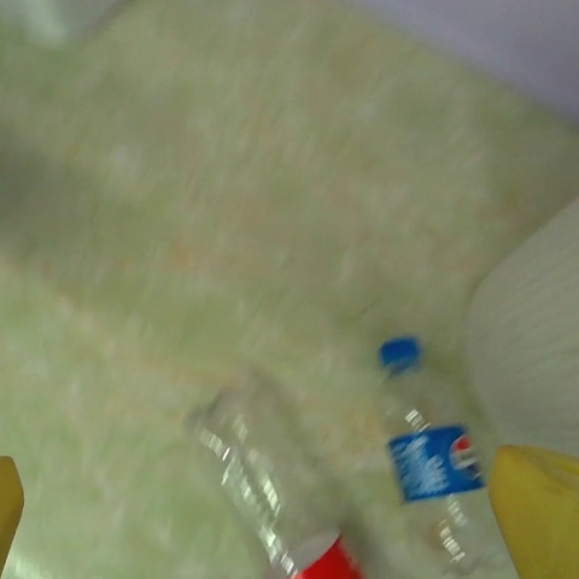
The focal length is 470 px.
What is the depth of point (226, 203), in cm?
42.4
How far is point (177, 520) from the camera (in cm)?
33.4
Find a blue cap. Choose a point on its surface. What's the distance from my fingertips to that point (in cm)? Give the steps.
Where the fingertips would meet: at (254, 474), depth ~ 9.3 cm
Blue cap: at (402, 352), depth ~ 35.2 cm
Ahead = object depth - fingertip depth = 35.2 - 9.3 = 25.9 cm
Right of the fingertips ~ 11.6 cm
Down from the fingertips ~ 1.1 cm
Distance = sqrt(ahead**2 + right**2 + down**2) = sqrt(25.9**2 + 11.6**2 + 1.1**2) = 28.4 cm
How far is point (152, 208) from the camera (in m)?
0.42
